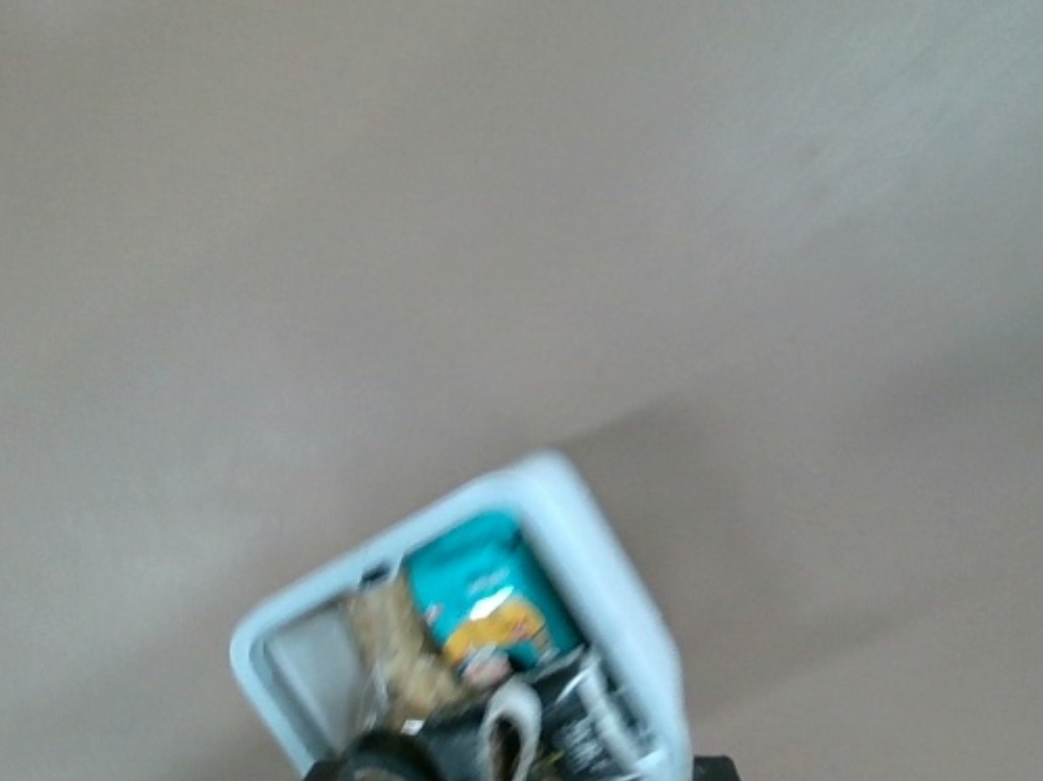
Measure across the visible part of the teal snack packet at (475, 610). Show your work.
Real span: about 5.3 cm
Edge pixels: (433, 634), (544, 572)
Span in pixels = sqrt((544 - 433)^2 + (634 - 572)^2) = 127 px
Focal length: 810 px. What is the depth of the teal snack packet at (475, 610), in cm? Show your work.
Depth = focal length * real span / span in pixels = 810 * 5.3 / 127 = 33.8 cm
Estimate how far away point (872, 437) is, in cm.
40.1
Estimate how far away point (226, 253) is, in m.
0.421
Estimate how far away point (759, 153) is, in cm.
38.3
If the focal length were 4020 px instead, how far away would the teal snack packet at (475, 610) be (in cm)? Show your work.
Depth = focal length * real span / span in pixels = 4020 * 5.3 / 127 = 167.8 cm
